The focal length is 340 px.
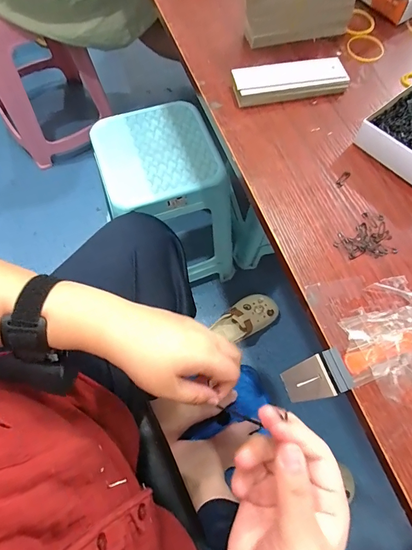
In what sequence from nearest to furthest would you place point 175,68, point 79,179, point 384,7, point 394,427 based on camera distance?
1. point 394,427
2. point 384,7
3. point 79,179
4. point 175,68

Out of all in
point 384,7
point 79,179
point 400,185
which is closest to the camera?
point 400,185

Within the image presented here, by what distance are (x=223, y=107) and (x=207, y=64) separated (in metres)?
0.075

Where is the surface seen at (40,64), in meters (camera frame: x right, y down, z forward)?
(-0.680, -0.865, 1.403)

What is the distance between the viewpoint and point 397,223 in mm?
328

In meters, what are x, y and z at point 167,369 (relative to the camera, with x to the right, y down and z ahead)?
(-0.033, 0.080, 0.289)

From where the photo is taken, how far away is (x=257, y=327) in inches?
39.96

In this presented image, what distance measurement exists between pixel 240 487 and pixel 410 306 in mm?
201

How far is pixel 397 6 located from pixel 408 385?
465mm

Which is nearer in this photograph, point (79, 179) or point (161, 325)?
point (161, 325)

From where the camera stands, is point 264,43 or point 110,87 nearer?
point 264,43

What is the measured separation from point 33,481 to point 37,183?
133.6 centimetres

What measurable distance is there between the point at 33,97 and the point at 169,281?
1.429m

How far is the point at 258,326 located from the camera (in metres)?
1.012

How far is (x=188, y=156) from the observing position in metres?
0.711

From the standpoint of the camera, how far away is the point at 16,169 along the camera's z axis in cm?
135.6

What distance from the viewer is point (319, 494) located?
216mm

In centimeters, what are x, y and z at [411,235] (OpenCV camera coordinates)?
(19.5, -3.7, 32.3)

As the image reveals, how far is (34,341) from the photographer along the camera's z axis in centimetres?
28.6

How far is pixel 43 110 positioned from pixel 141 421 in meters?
1.440

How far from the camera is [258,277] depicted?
110.6 centimetres

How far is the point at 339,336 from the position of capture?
27.8cm

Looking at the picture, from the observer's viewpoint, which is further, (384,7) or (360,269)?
(384,7)
